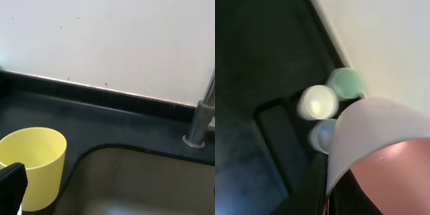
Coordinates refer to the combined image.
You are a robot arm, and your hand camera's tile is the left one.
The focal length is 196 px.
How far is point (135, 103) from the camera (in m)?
0.49
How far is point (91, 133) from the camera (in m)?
0.40
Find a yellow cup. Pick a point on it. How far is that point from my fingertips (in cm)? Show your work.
Where the fingertips would meet: at (121, 178), depth ≈ 9.7 cm
Yellow cup: at (33, 158), depth ≈ 26.7 cm
Ahead = object depth - fingertip depth = 26.7 - 9.7 = 17.0 cm
Right of the fingertips ≈ -12.1 cm
Down from the fingertips ≈ 3.3 cm
Straight-line distance = sqrt(ahead^2 + right^2 + down^2) = sqrt(17.0^2 + (-12.1)^2 + 3.3^2) = 21.1 cm
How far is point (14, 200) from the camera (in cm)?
8.6
